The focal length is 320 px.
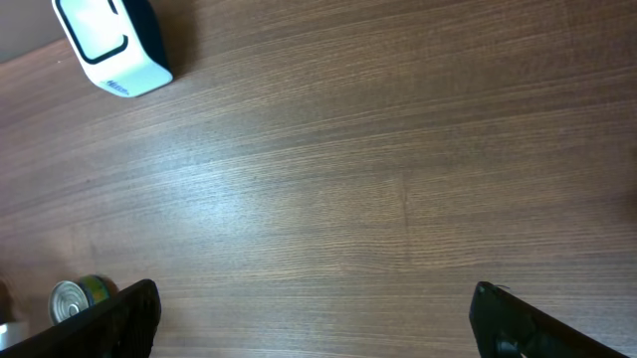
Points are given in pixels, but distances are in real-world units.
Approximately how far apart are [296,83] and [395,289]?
0.255 meters

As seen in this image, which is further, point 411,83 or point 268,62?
point 268,62

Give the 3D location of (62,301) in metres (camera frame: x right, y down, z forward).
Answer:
(-0.349, 0.171, 0.441)

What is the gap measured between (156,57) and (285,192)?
22.6cm

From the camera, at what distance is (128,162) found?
44.5 cm

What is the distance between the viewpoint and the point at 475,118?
32.0cm

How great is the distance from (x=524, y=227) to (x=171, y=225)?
407 millimetres

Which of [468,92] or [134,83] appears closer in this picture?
[468,92]

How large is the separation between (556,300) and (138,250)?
19.25 inches

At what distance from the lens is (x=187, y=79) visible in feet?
1.372

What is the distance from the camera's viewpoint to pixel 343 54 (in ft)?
1.179

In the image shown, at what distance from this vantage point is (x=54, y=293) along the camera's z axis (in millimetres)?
445

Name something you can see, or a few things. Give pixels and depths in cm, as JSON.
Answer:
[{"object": "can", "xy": [74, 297], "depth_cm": 43.3}]

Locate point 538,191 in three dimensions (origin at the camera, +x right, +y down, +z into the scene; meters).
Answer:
(0.212, 0.013, 0.304)

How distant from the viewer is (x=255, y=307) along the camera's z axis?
389 mm

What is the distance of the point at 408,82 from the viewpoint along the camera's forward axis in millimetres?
339

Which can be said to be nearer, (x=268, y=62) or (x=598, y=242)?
(x=598, y=242)

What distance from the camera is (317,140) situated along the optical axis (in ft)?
1.205
